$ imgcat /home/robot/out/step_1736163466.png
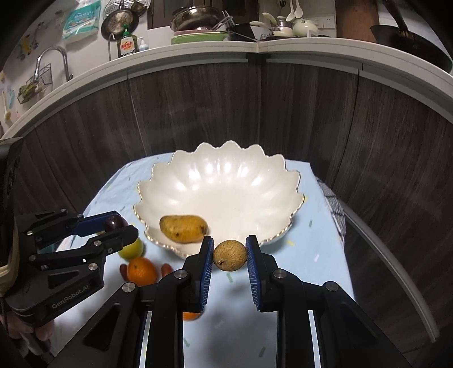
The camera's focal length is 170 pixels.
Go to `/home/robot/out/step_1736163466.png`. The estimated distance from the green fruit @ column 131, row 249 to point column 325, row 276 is 0.29 metres.
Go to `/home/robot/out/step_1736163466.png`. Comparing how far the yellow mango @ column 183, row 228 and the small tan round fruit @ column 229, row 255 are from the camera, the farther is the yellow mango.
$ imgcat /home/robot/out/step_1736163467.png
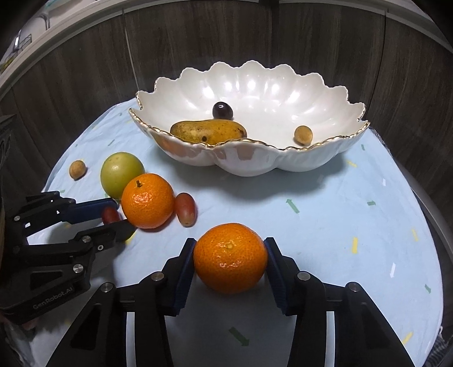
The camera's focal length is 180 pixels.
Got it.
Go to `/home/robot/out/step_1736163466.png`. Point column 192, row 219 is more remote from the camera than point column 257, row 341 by 0.10 metres.
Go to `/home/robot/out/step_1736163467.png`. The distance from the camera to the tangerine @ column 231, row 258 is 0.09 metres.
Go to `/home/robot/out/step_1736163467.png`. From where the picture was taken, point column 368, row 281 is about 0.09 metres away.
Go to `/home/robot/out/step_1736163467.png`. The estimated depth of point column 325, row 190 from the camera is 0.15 metres.
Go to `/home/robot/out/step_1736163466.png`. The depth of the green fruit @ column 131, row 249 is 0.23 metres.
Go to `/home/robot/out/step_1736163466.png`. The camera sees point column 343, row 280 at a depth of 0.19 metres.
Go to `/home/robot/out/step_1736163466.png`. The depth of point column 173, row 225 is 0.24 metres.
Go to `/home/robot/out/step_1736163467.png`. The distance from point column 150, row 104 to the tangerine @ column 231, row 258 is 0.20 metres.
